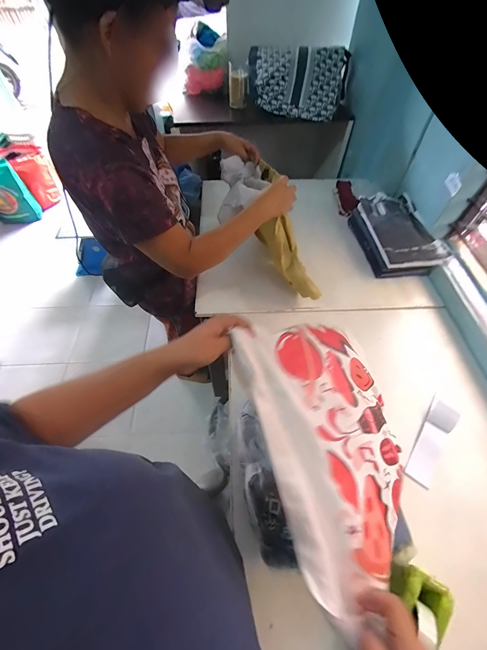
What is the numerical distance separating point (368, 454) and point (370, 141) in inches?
54.69

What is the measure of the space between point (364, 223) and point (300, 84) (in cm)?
67.6

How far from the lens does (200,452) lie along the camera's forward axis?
124.6 centimetres

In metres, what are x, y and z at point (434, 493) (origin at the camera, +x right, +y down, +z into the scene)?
(0.409, 0.361, 0.602)

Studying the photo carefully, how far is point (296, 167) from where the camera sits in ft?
5.445

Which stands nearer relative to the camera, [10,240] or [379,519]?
[379,519]

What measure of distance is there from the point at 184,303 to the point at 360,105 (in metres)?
1.198

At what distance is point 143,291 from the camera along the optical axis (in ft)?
2.729

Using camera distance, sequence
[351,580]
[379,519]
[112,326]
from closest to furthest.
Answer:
[351,580]
[379,519]
[112,326]

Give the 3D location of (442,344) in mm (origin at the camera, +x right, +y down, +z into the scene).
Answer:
(576, 55, 811)

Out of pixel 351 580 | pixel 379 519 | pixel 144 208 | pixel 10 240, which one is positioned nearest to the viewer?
pixel 351 580

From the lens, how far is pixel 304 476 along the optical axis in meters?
0.372

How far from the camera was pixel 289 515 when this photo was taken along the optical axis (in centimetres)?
35.4

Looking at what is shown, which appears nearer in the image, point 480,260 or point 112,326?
point 480,260

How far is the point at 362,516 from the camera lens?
1.233 feet

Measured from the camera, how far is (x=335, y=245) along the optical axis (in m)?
1.001

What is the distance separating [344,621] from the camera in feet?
1.001

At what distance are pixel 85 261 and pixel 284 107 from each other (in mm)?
1402

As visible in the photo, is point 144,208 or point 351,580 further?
point 144,208

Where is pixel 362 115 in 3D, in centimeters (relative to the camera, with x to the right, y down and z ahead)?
(52.8, -92.4, 124.2)

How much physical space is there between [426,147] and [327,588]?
3.987 ft

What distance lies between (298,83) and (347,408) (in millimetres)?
1330

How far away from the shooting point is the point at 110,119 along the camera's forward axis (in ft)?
1.726
